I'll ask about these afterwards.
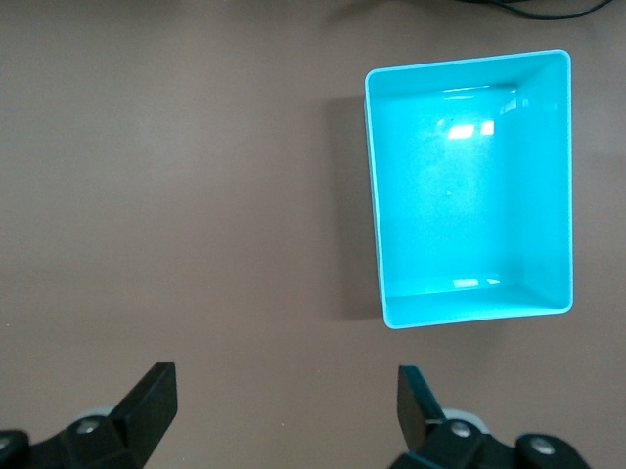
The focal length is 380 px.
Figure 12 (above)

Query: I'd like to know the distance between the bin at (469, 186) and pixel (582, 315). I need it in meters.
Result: That's roughly 0.271 m.
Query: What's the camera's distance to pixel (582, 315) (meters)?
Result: Maybe 0.581 m.
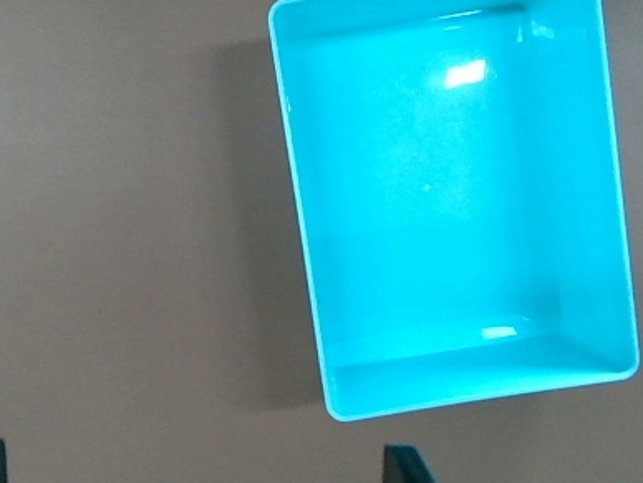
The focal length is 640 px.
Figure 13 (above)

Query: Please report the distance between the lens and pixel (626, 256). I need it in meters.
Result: 0.500 m or so.
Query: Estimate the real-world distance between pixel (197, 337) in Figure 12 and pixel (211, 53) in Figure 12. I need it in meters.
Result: Looks like 0.430 m.
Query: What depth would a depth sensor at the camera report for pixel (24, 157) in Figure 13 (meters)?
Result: The camera is 0.551 m from pixel (24, 157) in Figure 13.
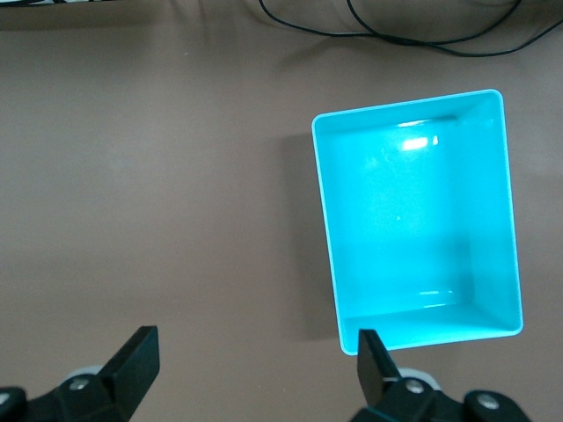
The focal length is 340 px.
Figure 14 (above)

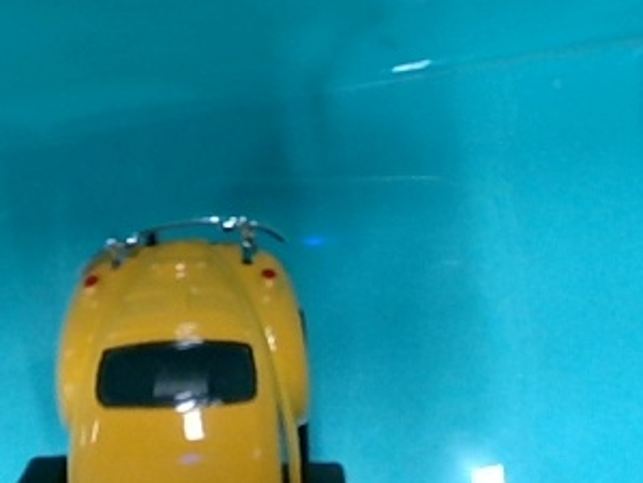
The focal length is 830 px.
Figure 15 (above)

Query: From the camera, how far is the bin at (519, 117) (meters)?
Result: 0.178 m.
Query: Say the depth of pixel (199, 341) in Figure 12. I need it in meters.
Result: 0.597 m from the camera.
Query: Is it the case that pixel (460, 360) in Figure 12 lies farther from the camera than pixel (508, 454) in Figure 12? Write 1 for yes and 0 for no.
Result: 1
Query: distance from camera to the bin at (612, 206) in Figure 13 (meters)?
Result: 0.505 m from the camera.
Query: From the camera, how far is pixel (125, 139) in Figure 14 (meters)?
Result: Around 0.546 m.
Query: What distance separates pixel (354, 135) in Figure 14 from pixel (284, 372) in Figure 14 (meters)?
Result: That's roughly 0.402 m.
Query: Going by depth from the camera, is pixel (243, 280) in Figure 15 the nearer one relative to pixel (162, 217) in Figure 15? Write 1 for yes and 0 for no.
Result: 1
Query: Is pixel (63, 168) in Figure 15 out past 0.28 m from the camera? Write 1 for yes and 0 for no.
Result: 0
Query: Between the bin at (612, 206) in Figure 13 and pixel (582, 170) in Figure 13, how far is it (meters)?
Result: Roughly 0.046 m in a straight line.
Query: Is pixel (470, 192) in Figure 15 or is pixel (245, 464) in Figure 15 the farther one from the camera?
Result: pixel (470, 192) in Figure 15
